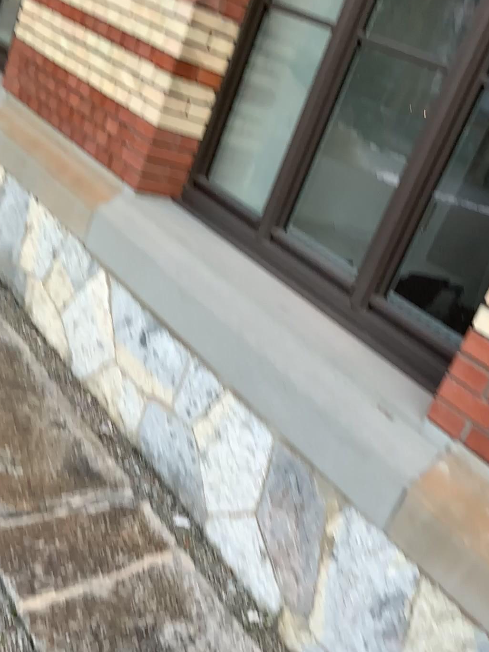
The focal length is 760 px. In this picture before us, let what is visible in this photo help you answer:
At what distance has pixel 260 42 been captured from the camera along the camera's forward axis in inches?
130

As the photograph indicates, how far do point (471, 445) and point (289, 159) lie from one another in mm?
1341

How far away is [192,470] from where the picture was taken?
8.89 feet

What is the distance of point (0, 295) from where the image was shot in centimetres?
379

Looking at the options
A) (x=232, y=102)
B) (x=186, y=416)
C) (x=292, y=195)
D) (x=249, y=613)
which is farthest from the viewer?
(x=232, y=102)

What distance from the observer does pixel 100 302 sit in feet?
10.7

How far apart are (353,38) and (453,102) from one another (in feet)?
1.79

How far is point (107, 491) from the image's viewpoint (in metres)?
2.70

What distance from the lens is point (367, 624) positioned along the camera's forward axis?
2.09 metres

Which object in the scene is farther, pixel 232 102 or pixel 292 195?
pixel 232 102

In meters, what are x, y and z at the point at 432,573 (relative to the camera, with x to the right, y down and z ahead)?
(0.48, 0.63, 1.93)

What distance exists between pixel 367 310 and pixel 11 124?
2478 millimetres

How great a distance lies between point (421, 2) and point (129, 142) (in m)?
2.33

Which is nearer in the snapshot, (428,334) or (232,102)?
(428,334)

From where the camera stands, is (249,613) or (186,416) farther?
(186,416)

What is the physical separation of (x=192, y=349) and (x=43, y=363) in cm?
94

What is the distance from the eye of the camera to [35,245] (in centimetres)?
370

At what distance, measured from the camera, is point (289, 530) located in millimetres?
2341

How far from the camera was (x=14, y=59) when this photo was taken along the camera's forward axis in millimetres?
4226

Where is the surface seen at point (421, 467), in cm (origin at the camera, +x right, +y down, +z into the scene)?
(48, 38, 203)

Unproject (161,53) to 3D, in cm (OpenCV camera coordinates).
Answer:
(-35, -114, 317)

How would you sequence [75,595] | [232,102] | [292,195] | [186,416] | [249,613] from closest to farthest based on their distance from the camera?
1. [75,595]
2. [249,613]
3. [186,416]
4. [292,195]
5. [232,102]

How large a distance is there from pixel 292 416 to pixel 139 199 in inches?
54.4
